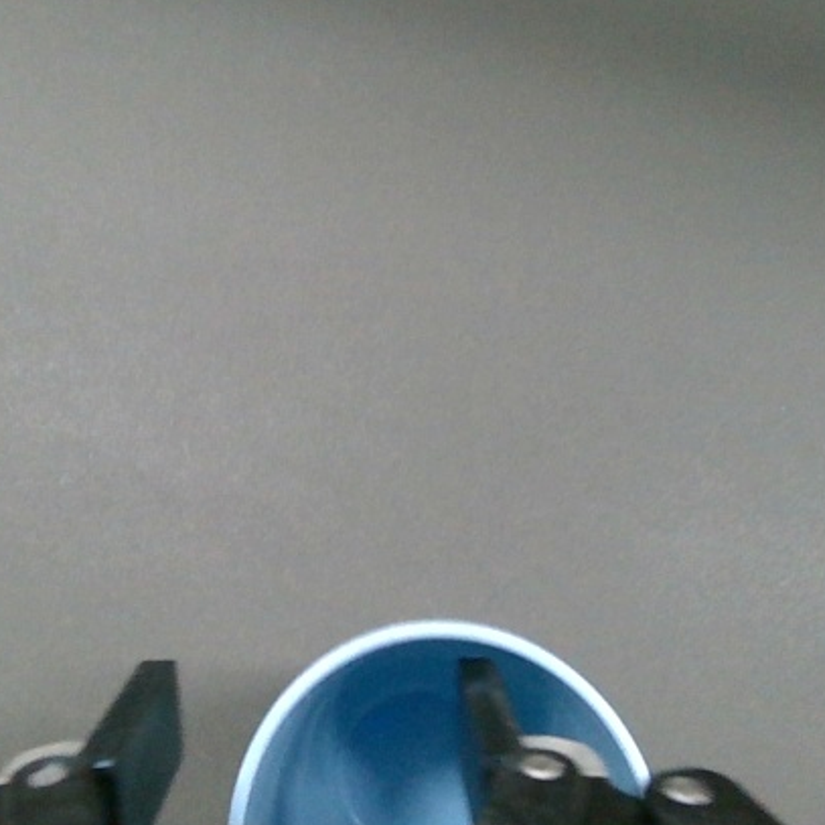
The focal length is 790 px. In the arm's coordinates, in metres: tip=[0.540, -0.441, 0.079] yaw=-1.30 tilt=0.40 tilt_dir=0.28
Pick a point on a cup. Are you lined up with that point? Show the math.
Cup: at (349, 805)
Going straight down, the gripper lands at: (331, 721)
Offset right in the image ~ 0.004 m
Offset up in the image ~ -0.024 m
Image right, in the arm's axes = (cos(yaw), sin(yaw)) = (cos(-1.30), sin(-1.30)) = (0.267, -0.964)
Image up, in the arm's axes = (-sin(yaw), cos(yaw)) = (0.964, 0.267)
Move = offset right * image right + offset up * image up = 0.004 * (0.267, -0.964) + (-0.024) * (0.964, 0.267) = (-0.022, -0.010) m
New position = tip + move = (0.540, -0.441) + (-0.022, -0.010) = (0.518, -0.451) m
Distance to move = sqrt((-0.022)**2 + (-0.010)**2) = 0.024 m
Lined up (within 0.02 m)? 0.024 >= 0.02, so no
